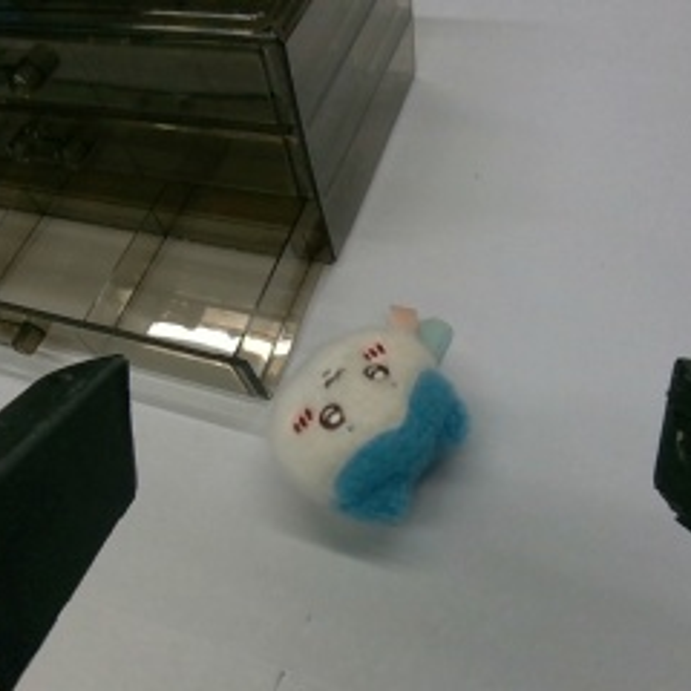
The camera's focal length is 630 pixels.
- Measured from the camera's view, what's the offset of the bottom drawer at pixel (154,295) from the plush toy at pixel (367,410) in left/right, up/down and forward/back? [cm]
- Left: 8.8 cm, up: 4.1 cm and forward: 8.3 cm
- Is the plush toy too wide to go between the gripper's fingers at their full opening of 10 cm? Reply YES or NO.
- NO
